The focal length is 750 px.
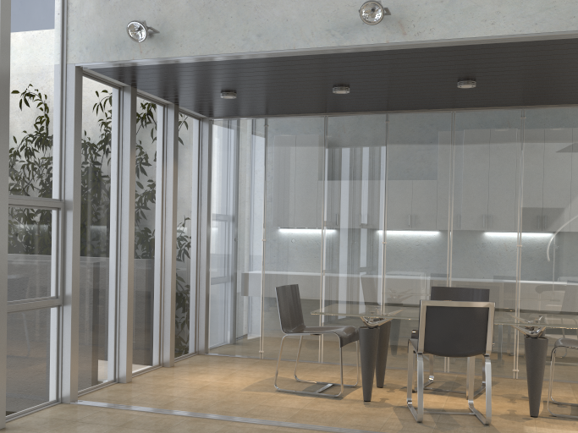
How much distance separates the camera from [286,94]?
278 inches

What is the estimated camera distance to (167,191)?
25.1ft

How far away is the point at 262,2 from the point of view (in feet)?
18.0

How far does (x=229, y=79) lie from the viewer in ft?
21.1

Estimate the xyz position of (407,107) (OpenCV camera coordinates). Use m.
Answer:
(1.19, -1.09, 7.72)

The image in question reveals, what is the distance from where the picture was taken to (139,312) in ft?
23.6

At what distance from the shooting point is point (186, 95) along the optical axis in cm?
715

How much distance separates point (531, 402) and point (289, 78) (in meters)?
3.25

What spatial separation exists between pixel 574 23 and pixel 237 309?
15.7 ft

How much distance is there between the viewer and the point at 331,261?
26.6 feet

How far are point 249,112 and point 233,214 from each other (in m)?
1.15

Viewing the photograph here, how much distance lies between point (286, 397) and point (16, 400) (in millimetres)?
2201

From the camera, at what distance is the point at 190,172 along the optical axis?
329 inches

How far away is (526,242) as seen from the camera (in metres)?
7.52

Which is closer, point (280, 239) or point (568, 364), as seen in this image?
point (568, 364)

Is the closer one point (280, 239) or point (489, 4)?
point (489, 4)

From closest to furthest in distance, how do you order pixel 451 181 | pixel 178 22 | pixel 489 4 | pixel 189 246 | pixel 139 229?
pixel 489 4
pixel 178 22
pixel 139 229
pixel 451 181
pixel 189 246

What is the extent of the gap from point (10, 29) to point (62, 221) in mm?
1518

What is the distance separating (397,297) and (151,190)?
2760 millimetres

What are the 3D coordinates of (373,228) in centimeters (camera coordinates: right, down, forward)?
(89, 13, 796)

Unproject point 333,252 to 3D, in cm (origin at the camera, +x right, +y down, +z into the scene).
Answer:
(48, 39, 811)

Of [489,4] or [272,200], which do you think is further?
[272,200]

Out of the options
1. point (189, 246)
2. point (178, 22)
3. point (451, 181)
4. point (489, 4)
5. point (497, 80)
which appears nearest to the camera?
point (489, 4)
